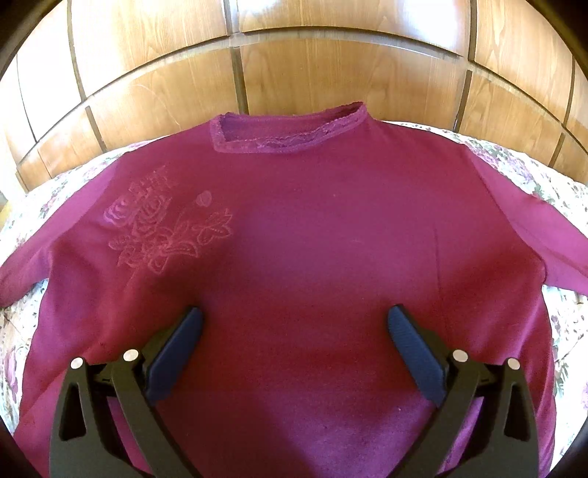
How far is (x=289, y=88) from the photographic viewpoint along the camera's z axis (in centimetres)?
30.0

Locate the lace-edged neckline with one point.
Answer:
(290, 138)

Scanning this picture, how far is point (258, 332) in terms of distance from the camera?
0.304ft

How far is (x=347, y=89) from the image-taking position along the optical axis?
29.2cm

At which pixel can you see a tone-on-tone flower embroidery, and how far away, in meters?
(165,224), 0.131 meters

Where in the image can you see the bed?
[566, 324]

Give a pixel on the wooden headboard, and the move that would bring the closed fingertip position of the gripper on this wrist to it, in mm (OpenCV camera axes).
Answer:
(330, 74), offset (57, -303, 145)

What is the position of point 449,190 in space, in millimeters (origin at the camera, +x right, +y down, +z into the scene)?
(117, -40, 136)

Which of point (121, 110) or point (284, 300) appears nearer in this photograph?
point (284, 300)

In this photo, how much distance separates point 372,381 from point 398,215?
94 millimetres

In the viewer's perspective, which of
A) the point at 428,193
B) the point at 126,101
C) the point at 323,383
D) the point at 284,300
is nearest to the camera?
the point at 323,383

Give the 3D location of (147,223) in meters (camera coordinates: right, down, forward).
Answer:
(-0.102, -0.015, 0.133)

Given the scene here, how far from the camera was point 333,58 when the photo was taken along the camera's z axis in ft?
0.83

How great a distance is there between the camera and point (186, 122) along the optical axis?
1.147 feet

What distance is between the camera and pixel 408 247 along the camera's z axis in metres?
0.12

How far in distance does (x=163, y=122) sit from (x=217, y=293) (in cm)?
42.0

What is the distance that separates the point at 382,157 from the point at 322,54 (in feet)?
0.81

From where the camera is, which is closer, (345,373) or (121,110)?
(345,373)

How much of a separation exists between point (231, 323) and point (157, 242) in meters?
0.07

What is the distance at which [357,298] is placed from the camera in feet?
0.33

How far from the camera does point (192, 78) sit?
282 millimetres
